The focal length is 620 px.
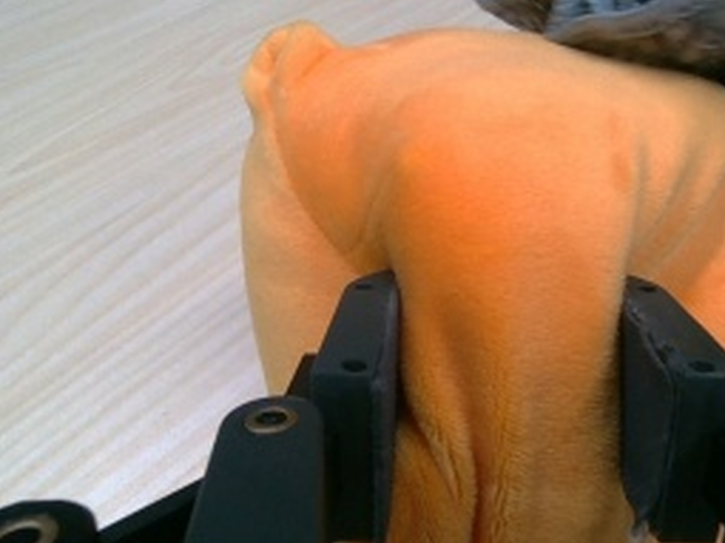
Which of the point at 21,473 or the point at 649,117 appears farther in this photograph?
the point at 21,473

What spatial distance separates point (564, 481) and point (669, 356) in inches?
1.01

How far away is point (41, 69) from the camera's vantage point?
1.022 ft

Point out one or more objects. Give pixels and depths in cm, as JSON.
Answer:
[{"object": "orange plush toy", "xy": [513, 223], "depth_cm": 8.7}]

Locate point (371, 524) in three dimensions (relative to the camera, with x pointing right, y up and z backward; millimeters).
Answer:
(1, -31, -75)

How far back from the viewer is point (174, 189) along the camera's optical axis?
0.248 meters

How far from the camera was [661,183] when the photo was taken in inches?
3.70

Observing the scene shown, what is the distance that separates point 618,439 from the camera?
3.35 inches

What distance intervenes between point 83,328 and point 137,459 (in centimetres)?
5.4

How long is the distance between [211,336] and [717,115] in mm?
156

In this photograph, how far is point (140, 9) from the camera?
33.6 centimetres

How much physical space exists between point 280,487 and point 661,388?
0.046m

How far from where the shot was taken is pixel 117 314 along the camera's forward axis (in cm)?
21.3

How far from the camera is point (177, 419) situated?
185 millimetres

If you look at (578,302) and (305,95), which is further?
(305,95)

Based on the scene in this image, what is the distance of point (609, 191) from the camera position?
88 mm

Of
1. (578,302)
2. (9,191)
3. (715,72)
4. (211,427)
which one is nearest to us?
(578,302)

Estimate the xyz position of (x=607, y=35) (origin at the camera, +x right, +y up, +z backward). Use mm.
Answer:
(49, 47, -118)
